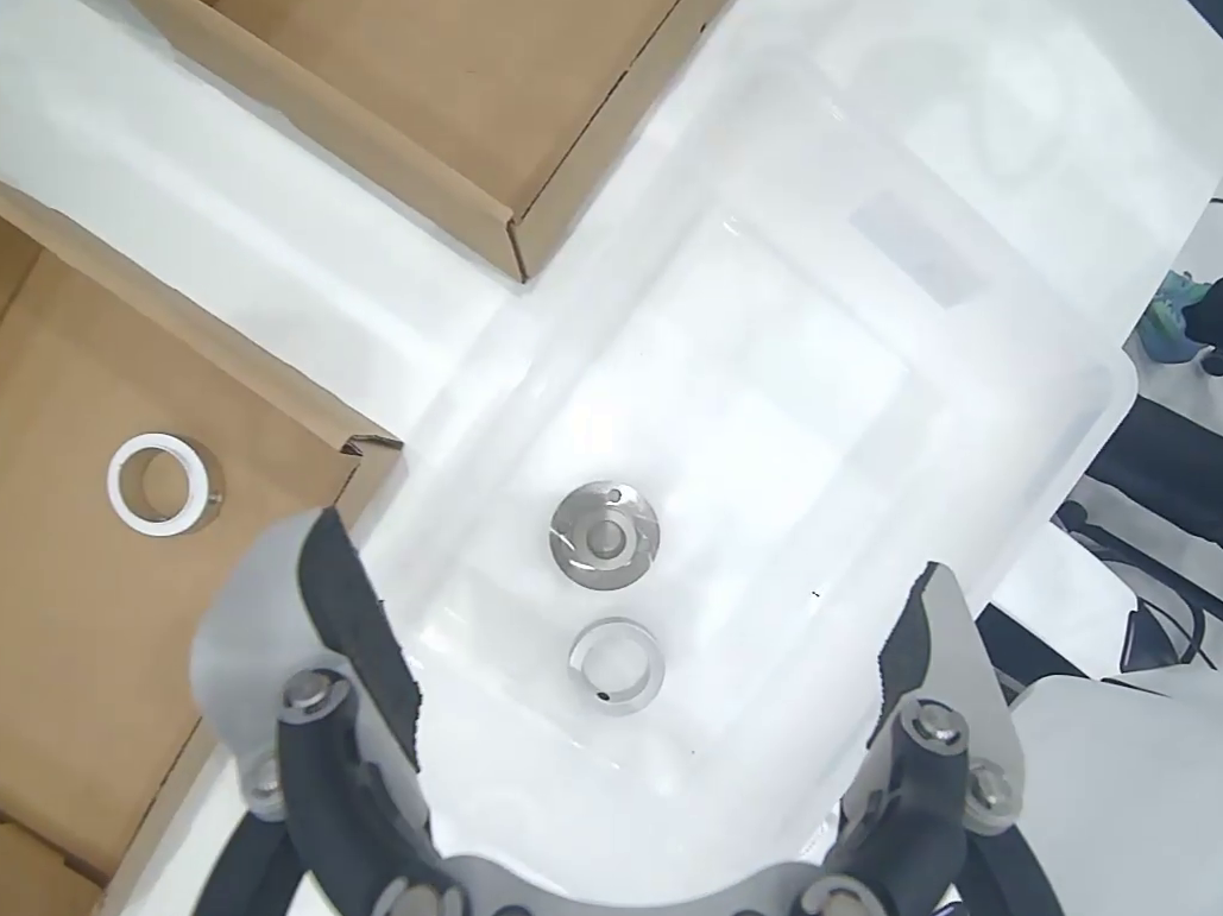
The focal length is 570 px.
- From this photo, how wide is the round metal flange near (603,538)?
- My estimate is 2.2 in.
